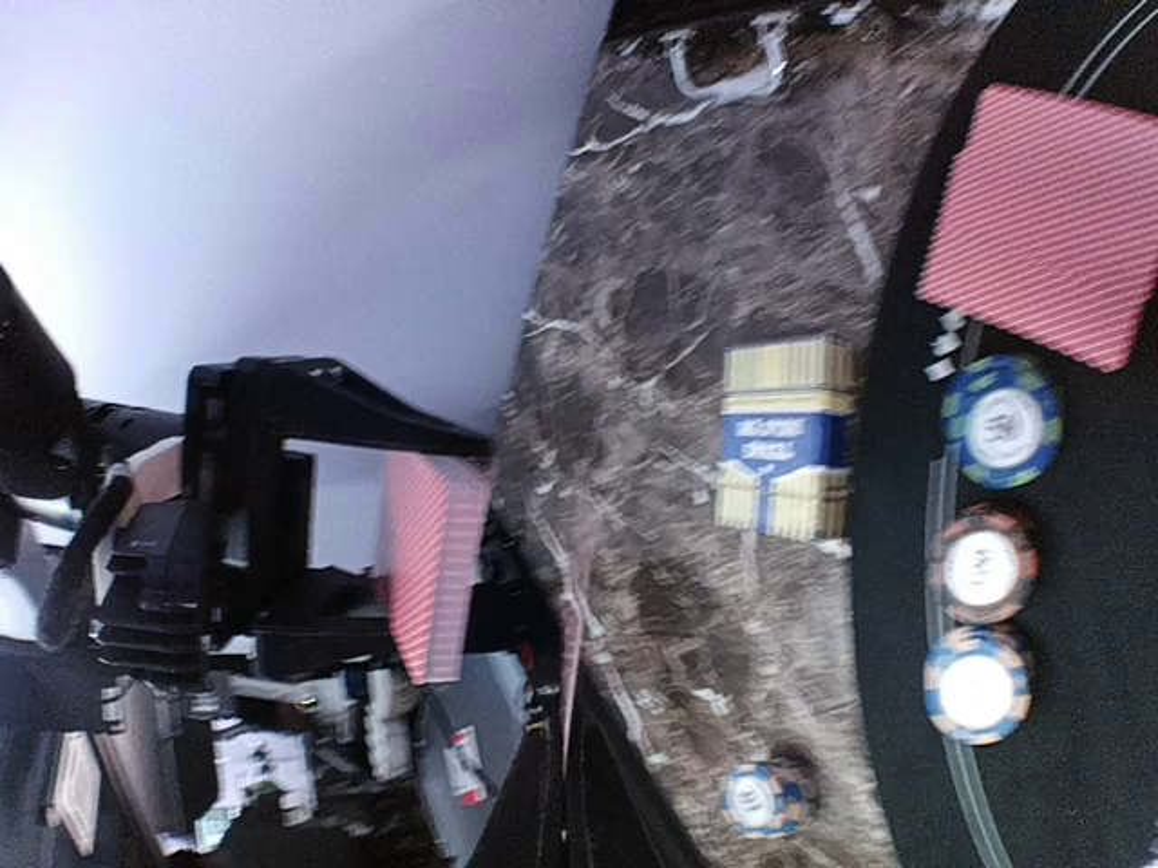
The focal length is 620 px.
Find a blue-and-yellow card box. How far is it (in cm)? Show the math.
Location: (782, 487)
Edge pixels: (780, 533), (791, 340)
Span in the image = √((791 - 780)² + (533 - 340)²) = 193 px
Real span ≈ 8.8 cm
Distance = focal length × real span / span in the image = 620 × 8.8 / 193 = 28.3 cm
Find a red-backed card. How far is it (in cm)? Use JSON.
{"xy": [1043, 252], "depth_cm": 16.4}
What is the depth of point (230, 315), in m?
0.524
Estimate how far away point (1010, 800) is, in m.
0.160
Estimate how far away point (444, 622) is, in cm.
16.8
